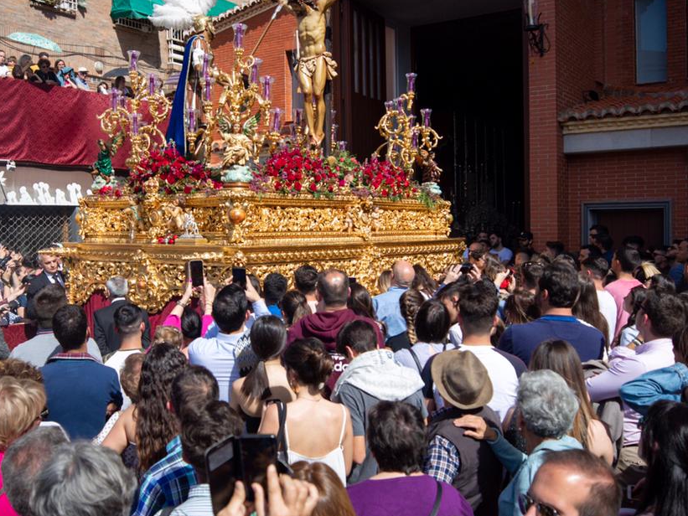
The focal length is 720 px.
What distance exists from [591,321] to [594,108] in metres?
9.41

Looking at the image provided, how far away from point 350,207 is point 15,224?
8.88 m

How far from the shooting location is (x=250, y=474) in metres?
1.91

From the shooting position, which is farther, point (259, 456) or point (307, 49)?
point (307, 49)

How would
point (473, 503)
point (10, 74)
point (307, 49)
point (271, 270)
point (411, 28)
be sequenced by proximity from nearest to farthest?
point (473, 503) < point (271, 270) < point (307, 49) < point (10, 74) < point (411, 28)

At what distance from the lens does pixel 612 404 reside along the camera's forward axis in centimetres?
425

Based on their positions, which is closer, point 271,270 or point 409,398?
point 409,398

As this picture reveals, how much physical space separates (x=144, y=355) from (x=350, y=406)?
128 centimetres

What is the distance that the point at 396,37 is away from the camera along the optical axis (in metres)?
18.6

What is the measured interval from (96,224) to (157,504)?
28.9 feet

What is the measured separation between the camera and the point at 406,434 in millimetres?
2816

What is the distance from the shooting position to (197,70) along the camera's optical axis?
1046 cm

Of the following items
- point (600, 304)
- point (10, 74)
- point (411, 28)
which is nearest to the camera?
point (600, 304)

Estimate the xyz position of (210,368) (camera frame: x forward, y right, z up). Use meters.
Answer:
(4.88, -0.90, -0.73)

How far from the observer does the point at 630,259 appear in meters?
7.33

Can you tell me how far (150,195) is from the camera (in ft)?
32.7

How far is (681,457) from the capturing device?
271 cm

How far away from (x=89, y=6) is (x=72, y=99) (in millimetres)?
7066

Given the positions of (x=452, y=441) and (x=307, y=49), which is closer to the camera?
(x=452, y=441)

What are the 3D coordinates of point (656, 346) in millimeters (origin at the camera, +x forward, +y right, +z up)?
(4458, 1866, -515)

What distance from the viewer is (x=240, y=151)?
967cm

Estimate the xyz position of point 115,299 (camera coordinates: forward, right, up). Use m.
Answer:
(8.26, -2.65, -0.47)

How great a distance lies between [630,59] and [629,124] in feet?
9.97
